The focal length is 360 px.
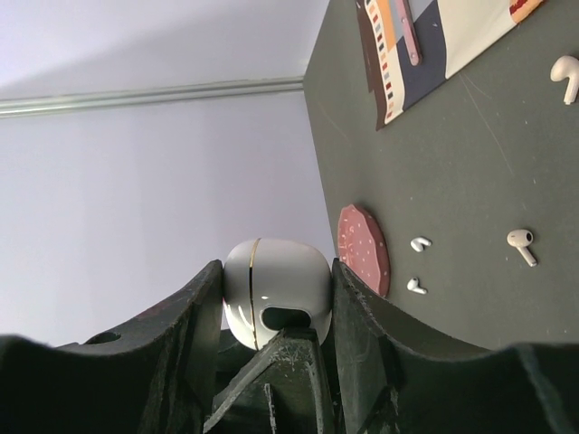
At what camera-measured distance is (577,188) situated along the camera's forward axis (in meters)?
0.249

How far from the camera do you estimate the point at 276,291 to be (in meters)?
0.134

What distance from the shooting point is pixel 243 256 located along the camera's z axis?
0.141 meters

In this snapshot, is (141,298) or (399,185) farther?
(141,298)

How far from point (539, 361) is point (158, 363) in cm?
5.8

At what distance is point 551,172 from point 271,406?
264 millimetres

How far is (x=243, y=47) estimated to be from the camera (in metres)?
0.803

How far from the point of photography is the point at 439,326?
0.454m

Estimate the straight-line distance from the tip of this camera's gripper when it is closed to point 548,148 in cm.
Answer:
24.4

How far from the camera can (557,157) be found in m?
0.261

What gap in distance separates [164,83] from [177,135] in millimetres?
132

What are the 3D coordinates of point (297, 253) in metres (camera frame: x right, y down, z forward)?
(0.003, 0.013, 0.141)

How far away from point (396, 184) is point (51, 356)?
1.679ft

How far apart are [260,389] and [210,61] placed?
0.835 meters

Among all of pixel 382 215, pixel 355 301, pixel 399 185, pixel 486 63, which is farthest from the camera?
pixel 382 215

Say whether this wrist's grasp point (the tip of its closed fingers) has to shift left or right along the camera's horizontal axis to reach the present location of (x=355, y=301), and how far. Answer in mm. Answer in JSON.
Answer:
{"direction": "right", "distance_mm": 22}

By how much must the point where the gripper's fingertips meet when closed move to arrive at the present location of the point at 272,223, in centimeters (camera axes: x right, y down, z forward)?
(-3.8, -1.0, 75.6)

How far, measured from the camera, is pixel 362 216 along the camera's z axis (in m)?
0.612

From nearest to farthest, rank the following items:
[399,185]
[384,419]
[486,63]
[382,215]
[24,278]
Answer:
[384,419] → [486,63] → [399,185] → [382,215] → [24,278]

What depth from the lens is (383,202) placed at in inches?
22.21

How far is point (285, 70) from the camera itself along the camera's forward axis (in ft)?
3.017

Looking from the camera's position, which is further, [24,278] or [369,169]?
[24,278]

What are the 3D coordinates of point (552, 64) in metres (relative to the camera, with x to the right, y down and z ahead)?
(0.191, -0.113, 0.254)

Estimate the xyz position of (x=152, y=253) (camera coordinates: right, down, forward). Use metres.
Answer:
(-0.330, 0.081, 0.851)

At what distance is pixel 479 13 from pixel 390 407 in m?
0.357

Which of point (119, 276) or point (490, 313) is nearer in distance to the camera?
point (490, 313)

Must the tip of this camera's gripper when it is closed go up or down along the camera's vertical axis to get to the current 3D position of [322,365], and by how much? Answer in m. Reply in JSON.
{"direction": "down", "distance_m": 0.038}
